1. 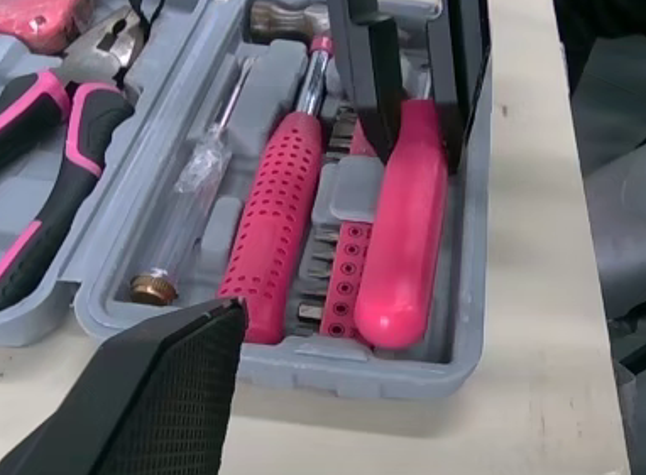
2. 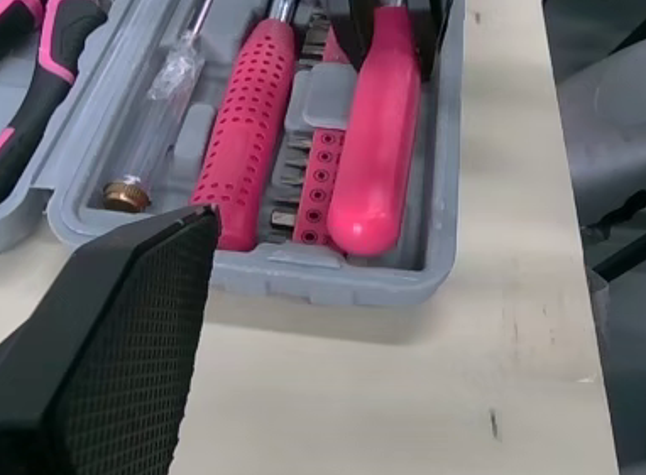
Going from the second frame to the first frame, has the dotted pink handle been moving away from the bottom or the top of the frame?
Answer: The top.
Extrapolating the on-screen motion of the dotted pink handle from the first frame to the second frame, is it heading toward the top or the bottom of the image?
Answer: The top.
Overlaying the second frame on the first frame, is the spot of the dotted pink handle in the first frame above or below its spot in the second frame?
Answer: Below.
